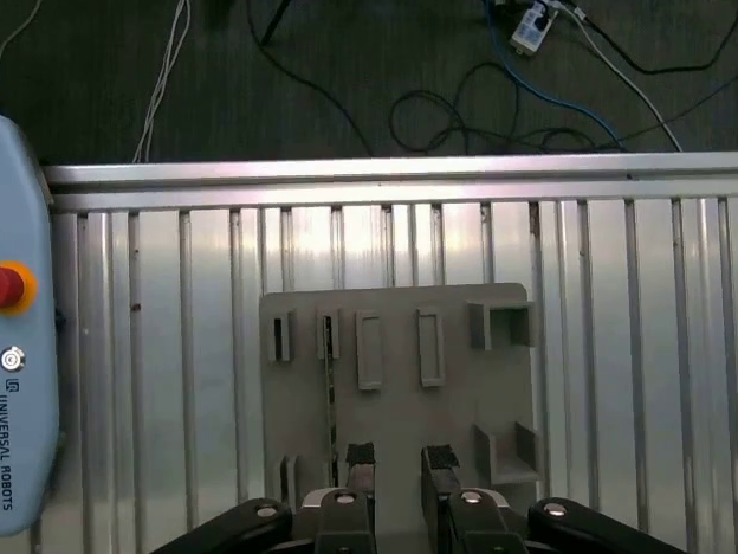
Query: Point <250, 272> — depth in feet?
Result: Looks like 1.2 feet.
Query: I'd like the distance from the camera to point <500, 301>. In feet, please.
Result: That's 1.1 feet.
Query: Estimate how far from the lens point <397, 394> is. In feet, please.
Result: Estimated at 1.2 feet.
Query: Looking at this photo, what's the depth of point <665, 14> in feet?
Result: Roughly 4.2 feet from the viewpoint.
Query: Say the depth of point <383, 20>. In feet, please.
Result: Roughly 4.1 feet from the viewpoint.
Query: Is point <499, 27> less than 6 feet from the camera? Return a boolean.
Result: True
